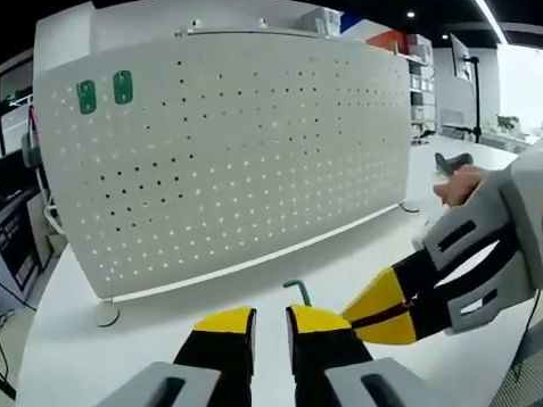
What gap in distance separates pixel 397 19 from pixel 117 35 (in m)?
4.452

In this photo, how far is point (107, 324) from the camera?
271mm

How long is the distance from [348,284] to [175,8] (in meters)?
3.051

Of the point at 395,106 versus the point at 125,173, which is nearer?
the point at 125,173

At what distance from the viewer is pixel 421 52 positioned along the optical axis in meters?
3.293

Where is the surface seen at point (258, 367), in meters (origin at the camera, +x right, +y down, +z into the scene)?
(-0.013, 0.187, 0.227)

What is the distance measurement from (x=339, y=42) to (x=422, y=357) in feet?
1.604

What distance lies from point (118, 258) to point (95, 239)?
0.048 metres

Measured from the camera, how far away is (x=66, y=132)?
215 mm

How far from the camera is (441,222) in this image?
10.9 centimetres

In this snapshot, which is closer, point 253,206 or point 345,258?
point 253,206

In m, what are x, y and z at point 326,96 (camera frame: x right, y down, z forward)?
(0.092, -0.179, 0.366)

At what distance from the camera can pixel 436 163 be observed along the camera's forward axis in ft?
2.399

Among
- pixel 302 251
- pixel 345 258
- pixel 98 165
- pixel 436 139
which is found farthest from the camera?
pixel 436 139

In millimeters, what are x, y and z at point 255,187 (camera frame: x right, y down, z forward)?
(-24, -25, 366)

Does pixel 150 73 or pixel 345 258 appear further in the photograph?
pixel 345 258

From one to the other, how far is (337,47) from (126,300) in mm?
563

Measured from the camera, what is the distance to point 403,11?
268.9 centimetres

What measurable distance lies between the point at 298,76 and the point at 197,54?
6.23 inches

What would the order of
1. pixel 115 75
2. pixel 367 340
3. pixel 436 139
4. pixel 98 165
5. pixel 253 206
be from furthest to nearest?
pixel 436 139
pixel 253 206
pixel 98 165
pixel 115 75
pixel 367 340

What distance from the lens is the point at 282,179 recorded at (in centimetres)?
38.3

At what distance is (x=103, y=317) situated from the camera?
0.923 feet

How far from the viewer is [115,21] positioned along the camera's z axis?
1.642 m
